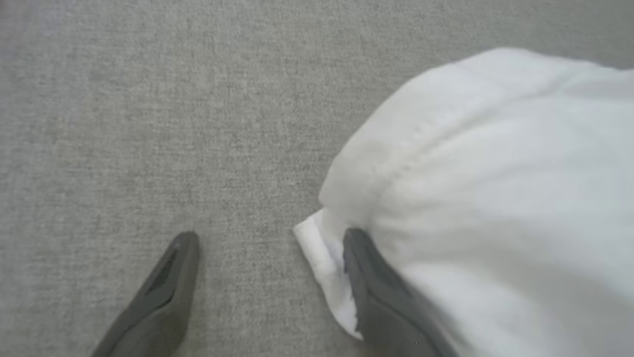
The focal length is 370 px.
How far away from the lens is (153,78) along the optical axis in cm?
11.7

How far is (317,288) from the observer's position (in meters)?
0.102

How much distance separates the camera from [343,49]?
5.94 inches

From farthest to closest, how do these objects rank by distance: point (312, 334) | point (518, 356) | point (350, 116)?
point (350, 116) > point (312, 334) > point (518, 356)

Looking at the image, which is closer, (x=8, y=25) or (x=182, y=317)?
(x=182, y=317)

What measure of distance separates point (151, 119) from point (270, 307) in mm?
67

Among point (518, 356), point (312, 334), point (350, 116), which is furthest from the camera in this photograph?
point (350, 116)

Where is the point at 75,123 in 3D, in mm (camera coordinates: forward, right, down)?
(101, -71, -17)

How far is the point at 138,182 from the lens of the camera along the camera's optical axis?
0.099m

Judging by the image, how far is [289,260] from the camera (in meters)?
0.103

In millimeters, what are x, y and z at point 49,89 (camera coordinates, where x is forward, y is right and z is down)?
(104, -81, -28)

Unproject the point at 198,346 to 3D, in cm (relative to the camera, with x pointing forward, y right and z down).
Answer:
(8.5, -2.9, 4.2)

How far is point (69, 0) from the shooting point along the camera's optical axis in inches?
4.86

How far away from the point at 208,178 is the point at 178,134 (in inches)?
0.69

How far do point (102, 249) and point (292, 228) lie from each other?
5.2 centimetres

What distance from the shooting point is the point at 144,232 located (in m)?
0.093

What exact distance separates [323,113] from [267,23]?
45 mm

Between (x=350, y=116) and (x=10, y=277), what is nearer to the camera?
(x=10, y=277)

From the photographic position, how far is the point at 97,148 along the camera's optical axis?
0.100 m

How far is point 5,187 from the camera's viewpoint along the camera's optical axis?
8.7 centimetres

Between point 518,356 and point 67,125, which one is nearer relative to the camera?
point 518,356

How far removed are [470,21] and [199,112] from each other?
0.143 m

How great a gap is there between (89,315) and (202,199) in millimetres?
42
